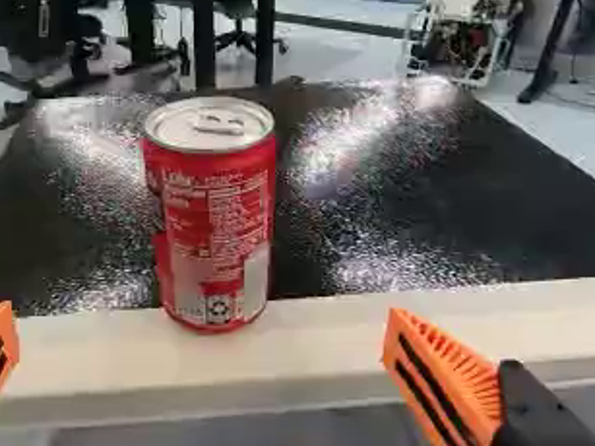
- dist the surface at (555, 437) to the surface at (371, 53): 143 inches.
- the surface at (231, 210) depth (from camera): 7 inches.
- the surface at (555, 437) camera range: 5 inches.
- camera-nearest of the surface at (190, 350) and the surface at (419, 161): The surface at (190, 350).
- the surface at (578, 284) depth estimate: 11 inches.
